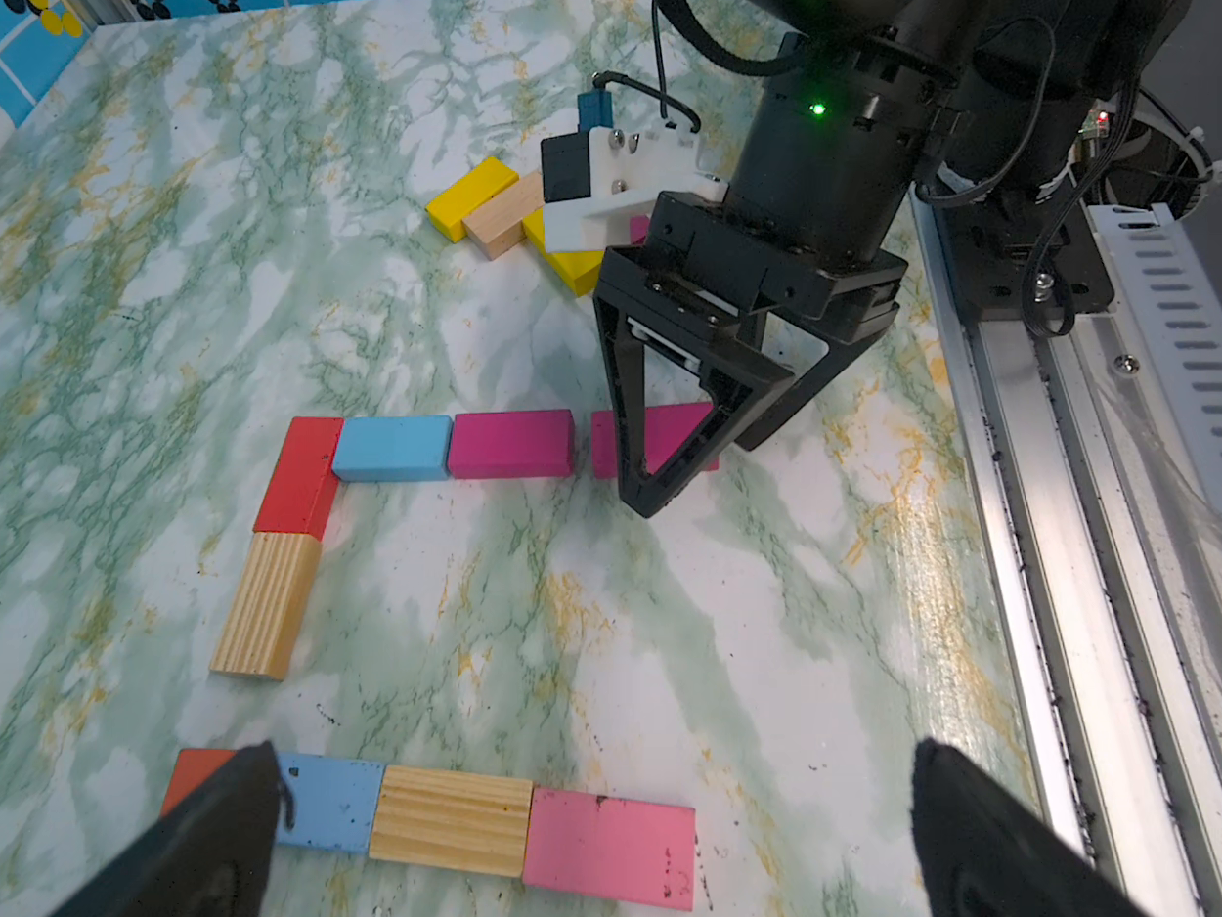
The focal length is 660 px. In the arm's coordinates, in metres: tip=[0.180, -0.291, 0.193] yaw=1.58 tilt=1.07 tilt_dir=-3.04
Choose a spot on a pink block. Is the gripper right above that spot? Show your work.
Pink block: pixel (605, 846)
Spot straight below the gripper: (655, 839)
Gap right in the picture ≈ -0.018 m
Gap up in the picture ≈ -0.002 m
Picture right, in the arm's axes = (cos(yaw), sin(yaw)) = (cos(1.58), sin(1.58)) = (-0.009, 1.000)
Picture up, in the arm's axes = (-sin(yaw), cos(yaw)) = (-1.000, -0.009)
Move = gap right · picture right + gap up · picture up = -0.018 · (-0.009, 1.000) + (-0.002) · (-1.000, -0.009) = (0.002, -0.018) m
Target = tip + move = (0.180, -0.291) + (0.002, -0.018) = (0.182, -0.309) m
Distance to move = √(0.002² + (-0.018)²) = 0.018 m
Lined up (within 0.02 m)? 0.018 < 0.02, so yes
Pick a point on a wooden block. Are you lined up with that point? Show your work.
Wooden block: pixel (449, 817)
Spot straight below the gripper: (655, 839)
Gap right in the picture ≈ -0.077 m
Gap up in the picture ≈ 0.007 m
Picture right, in the arm's axes = (cos(yaw), sin(yaw)) = (cos(1.58), sin(1.58)) = (-0.009, 1.000)
Picture up, in the arm's axes = (-sin(yaw), cos(yaw)) = (-1.000, -0.009)
Move = gap right · picture right + gap up · picture up = -0.077 · (-0.009, 1.000) + 0.007 · (-1.000, -0.009) = (-0.006, -0.077) m
Target = tip + move = (0.180, -0.291) + (-0.006, -0.077) = (0.174, -0.368) m
Distance to move = √((-0.006)² + (-0.077)²) = 0.077 m
Lined up (within 0.02 m)? 0.077 ≥ 0.02, so no
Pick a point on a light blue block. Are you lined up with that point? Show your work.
Light blue block: pixel (390, 447)
Spot straight below the gripper: (655, 839)
Gap right in the picture ≈ -0.123 m
Gap up in the picture ≈ 0.159 m
Picture right, in the arm's axes = (cos(yaw), sin(yaw)) = (cos(1.58), sin(1.58)) = (-0.009, 1.000)
Picture up, in the arm's axes = (-sin(yaw), cos(yaw)) = (-1.000, -0.009)
Move = gap right · picture right + gap up · picture up = -0.123 · (-0.009, 1.000) + 0.159 · (-1.000, -0.009) = (-0.158, -0.124) m
Target = tip + move = (0.180, -0.291) + (-0.158, -0.124) = (0.022, -0.415) m
Distance to move = √((-0.158)² + (-0.124)²) = 0.201 m
Lined up (within 0.02 m)? 0.201 ≥ 0.02, so no
